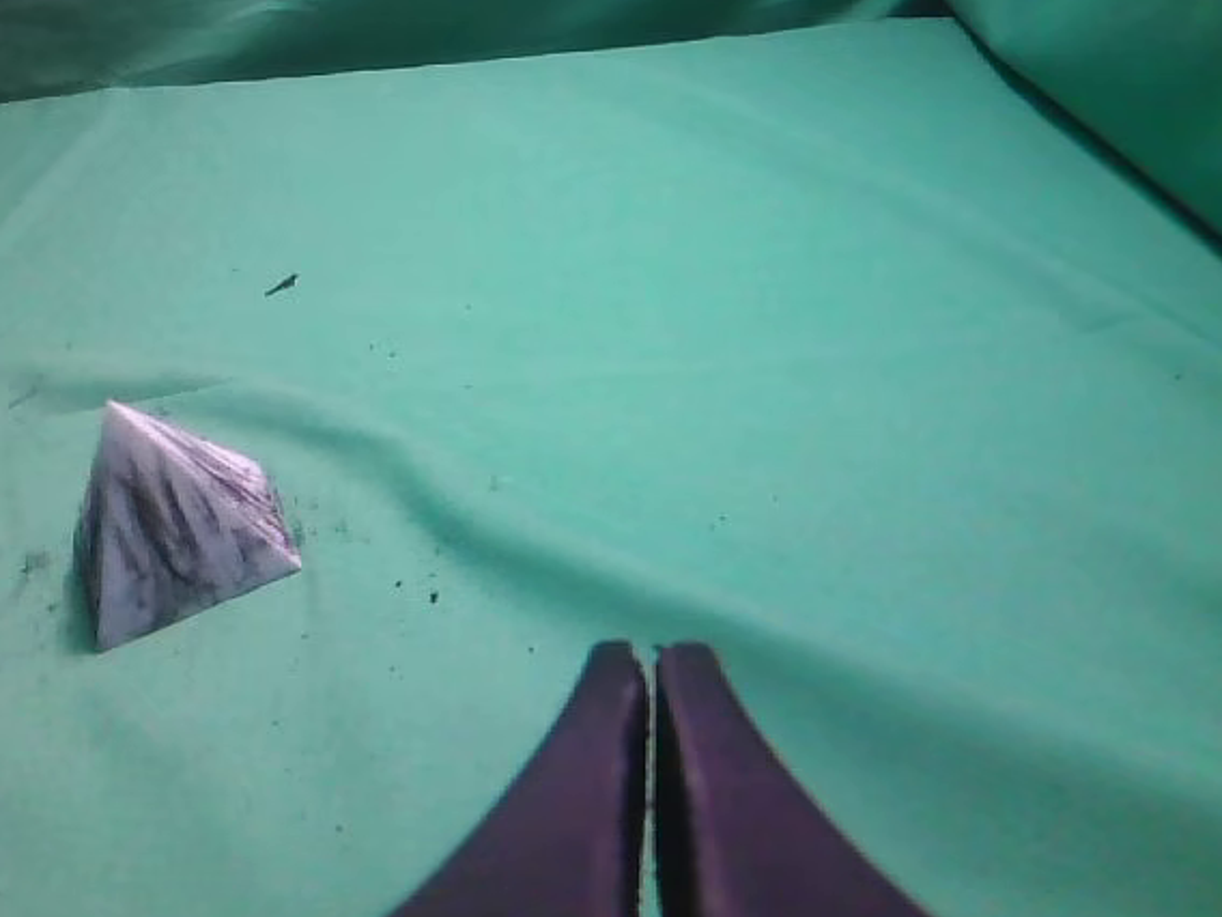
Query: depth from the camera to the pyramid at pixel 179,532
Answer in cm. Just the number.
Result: 31.5
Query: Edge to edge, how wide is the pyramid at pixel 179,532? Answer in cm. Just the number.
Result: 5.9
